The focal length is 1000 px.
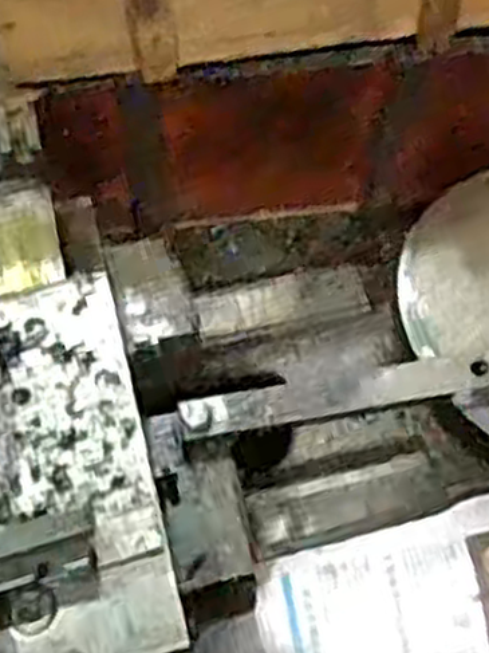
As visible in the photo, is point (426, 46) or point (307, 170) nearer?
point (426, 46)

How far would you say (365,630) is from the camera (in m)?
0.575

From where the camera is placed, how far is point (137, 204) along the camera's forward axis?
2.248ft

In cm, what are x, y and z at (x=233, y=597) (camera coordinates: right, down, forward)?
(-0.5, 12.2, 47.5)

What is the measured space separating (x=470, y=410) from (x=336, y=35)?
23.6 cm

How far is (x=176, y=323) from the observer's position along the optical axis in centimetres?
53.9

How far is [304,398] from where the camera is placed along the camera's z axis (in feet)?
1.647

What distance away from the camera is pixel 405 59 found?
607 millimetres

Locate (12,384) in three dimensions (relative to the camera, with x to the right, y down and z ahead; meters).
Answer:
(-0.104, 0.025, 0.456)

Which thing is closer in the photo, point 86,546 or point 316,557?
point 86,546

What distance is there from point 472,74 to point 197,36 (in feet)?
0.603

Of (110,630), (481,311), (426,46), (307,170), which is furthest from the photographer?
(307,170)

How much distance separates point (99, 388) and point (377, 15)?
28.3 centimetres

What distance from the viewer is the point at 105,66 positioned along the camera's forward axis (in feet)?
1.864

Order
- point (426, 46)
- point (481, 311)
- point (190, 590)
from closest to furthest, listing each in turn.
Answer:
point (190, 590) < point (481, 311) < point (426, 46)

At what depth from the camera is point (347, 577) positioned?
580mm

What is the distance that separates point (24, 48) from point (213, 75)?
13.5 cm

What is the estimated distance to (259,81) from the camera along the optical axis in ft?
2.082

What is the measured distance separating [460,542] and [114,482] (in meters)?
0.242

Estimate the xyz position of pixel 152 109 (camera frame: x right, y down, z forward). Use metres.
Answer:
(-0.061, -0.142, 0.644)

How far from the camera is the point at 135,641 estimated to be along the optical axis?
400 mm

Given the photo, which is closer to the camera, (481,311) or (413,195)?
(481,311)

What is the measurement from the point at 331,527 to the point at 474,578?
12.5 centimetres
